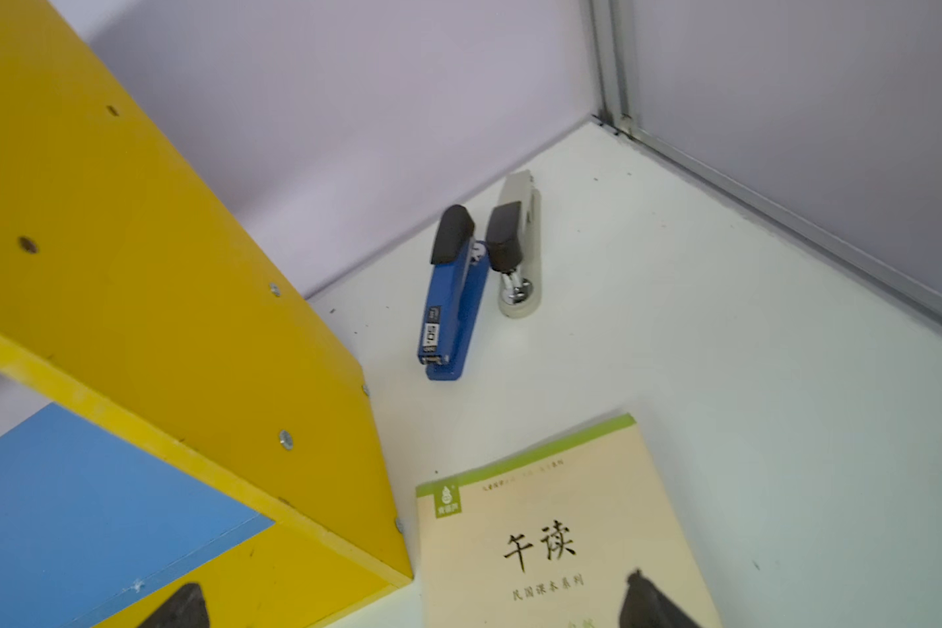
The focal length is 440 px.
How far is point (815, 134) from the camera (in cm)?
29.4
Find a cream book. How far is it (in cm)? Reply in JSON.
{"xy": [542, 527], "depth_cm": 28.4}
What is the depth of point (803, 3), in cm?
26.7
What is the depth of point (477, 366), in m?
0.377
